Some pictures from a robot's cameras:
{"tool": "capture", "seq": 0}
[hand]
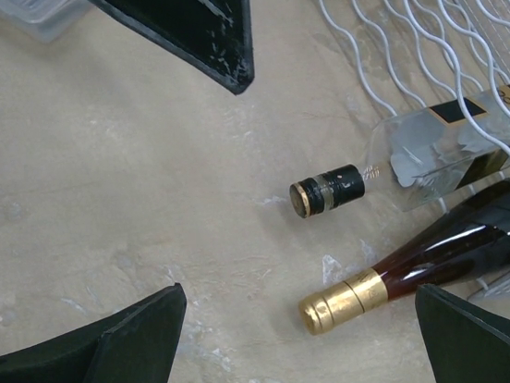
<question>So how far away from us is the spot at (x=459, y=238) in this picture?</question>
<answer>Approximately 301 millimetres.</answer>
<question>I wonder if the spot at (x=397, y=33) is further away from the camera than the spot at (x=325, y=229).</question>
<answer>yes</answer>
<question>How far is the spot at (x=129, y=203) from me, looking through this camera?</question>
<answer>The spot at (x=129, y=203) sits about 337 millimetres away.</answer>
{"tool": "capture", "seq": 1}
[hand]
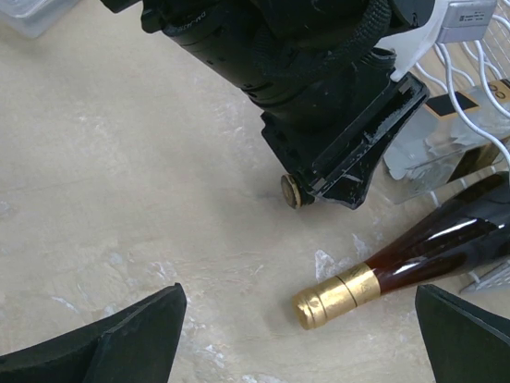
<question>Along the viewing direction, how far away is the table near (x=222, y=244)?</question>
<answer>335 millimetres from the camera.</answer>
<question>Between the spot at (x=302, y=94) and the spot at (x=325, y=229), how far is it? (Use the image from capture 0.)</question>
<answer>That's roughly 139 millimetres.</answer>
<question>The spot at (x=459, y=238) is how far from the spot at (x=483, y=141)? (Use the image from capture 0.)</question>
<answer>Close to 81 millimetres.</answer>
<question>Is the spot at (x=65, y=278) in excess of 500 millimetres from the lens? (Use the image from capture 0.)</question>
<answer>no</answer>
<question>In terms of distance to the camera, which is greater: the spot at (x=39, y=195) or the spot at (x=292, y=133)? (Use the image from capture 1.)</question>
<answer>The spot at (x=39, y=195) lies farther out.</answer>
